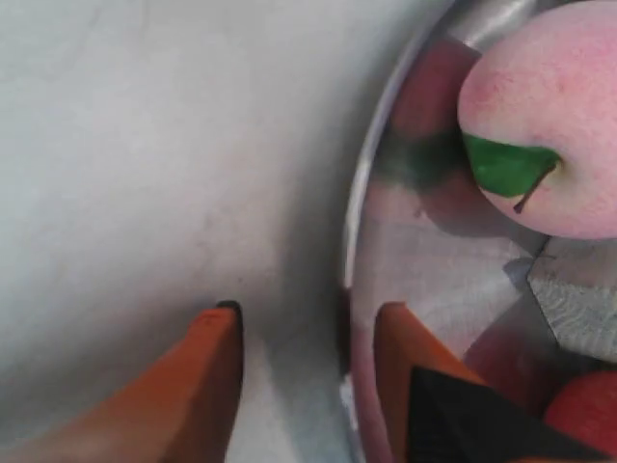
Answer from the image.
<question>Up or down, and how much, to bring the fingers in line with the peach located at (539, 125) in the wrist camera picture?</question>
<answer>up by 50 mm</answer>
<question>Report the distance the peach located at (539, 125) lies ahead of the fingertips along the gripper's heading.</question>
<answer>17 mm</answer>
<question>From the wrist camera view, is the peach located at (539, 125) on the gripper's left side? Write 1 for yes and 0 for no.</question>
<answer>0</answer>
